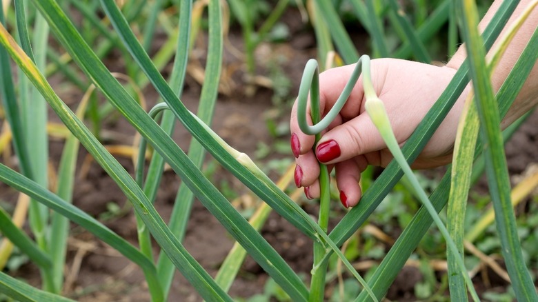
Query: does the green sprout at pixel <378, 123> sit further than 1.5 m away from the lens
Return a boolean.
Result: False
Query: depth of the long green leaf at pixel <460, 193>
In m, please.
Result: 0.840 m.
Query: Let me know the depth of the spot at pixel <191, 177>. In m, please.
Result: 0.902 m.
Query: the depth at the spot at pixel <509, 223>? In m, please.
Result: 0.788 m.
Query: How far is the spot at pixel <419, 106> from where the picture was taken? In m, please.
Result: 1.013 m.
